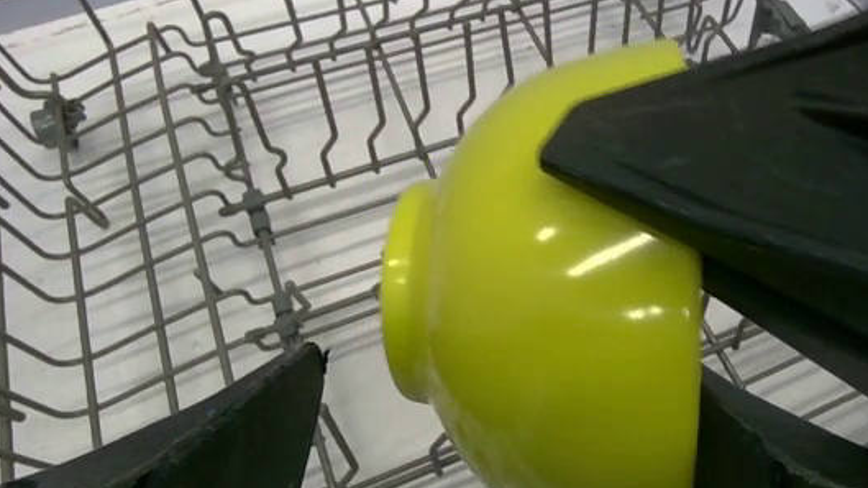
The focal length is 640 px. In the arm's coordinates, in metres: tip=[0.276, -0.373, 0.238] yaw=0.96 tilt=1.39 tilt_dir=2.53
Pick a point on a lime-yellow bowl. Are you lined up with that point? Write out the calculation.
Lime-yellow bowl: pixel (542, 314)
Going straight down, the gripper lands at: (482, 355)
Error right in the picture ≈ 0.010 m
Error up in the picture ≈ -0.015 m (measured parallel to the ground, though from here the point appears above the landing spot)
Picture right, in the arm's axes = (cos(yaw), sin(yaw)) = (cos(0.96), sin(0.96)) = (0.574, 0.819)
Picture up, in the arm's axes = (-sin(yaw), cos(yaw)) = (-0.819, 0.574)
Move = error right * picture right + error up * picture up = 0.010 * (0.574, 0.819) + (-0.015) * (-0.819, 0.574) = (0.018, 0.000) m
Target = tip + move = (0.276, -0.373) + (0.018, 0.000) = (0.294, -0.373) m
Distance to move = sqrt(0.018^2 + 0.000^2) = 0.018 m
Lined up (within 0.02 m)? 0.018 < 0.02, so yes
